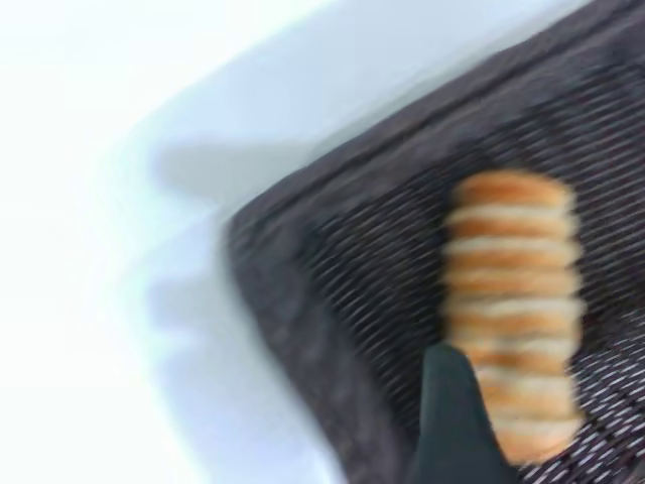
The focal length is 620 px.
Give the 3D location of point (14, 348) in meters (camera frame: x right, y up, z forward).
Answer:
(-0.173, -0.054, 0.342)

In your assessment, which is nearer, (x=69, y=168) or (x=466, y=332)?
(x=466, y=332)

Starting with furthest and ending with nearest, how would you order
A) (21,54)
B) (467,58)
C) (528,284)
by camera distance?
1. (467,58)
2. (21,54)
3. (528,284)

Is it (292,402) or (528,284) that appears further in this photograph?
(292,402)

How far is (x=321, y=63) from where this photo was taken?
348 mm

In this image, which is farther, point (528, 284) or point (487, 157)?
point (487, 157)

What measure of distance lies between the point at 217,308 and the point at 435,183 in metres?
0.144

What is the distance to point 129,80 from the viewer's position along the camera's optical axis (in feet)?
1.102

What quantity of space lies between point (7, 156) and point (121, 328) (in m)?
0.110

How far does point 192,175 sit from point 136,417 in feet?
0.463

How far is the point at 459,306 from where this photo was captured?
1.040ft

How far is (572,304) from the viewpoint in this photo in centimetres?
30.4

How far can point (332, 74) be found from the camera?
0.349m

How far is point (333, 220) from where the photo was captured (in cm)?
35.3

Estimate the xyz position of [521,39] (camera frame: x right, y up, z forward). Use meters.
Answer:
(0.110, 0.120, 0.357)

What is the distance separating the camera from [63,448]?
35.0cm

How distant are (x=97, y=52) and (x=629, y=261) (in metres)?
0.319

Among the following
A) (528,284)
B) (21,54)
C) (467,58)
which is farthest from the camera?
(467,58)

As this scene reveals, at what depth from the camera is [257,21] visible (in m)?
0.341

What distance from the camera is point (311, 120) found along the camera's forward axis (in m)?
0.349

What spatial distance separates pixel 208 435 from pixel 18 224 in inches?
6.17

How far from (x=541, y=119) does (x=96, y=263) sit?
26.2 cm

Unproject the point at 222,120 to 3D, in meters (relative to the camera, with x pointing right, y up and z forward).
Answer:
(-0.059, 0.072, 0.343)
